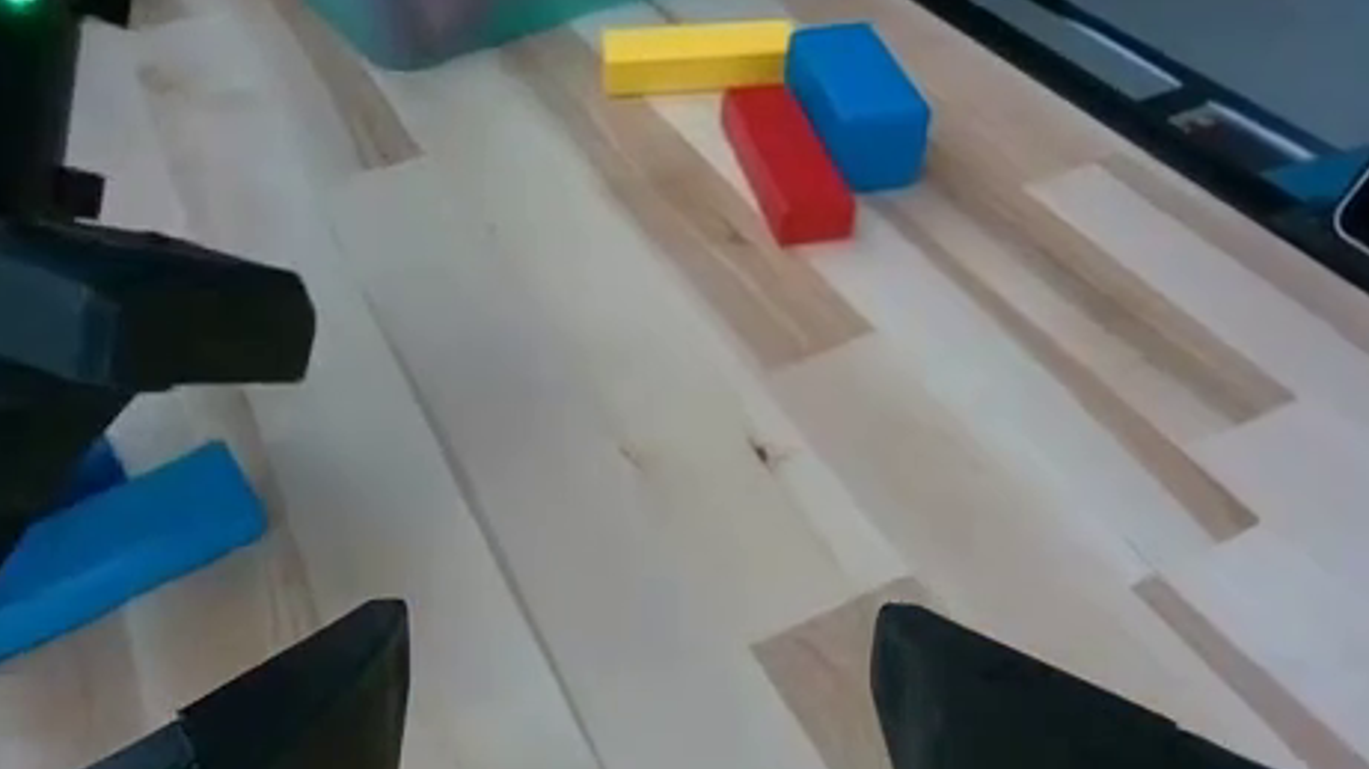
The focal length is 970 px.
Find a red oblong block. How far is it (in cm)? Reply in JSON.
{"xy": [806, 200], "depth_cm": 30.3}
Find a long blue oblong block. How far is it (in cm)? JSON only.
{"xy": [179, 518], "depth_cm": 23.3}
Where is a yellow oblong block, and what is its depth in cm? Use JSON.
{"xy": [660, 57], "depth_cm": 36.3}
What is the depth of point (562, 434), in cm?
26.4
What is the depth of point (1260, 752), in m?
0.201
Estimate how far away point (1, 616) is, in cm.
21.9
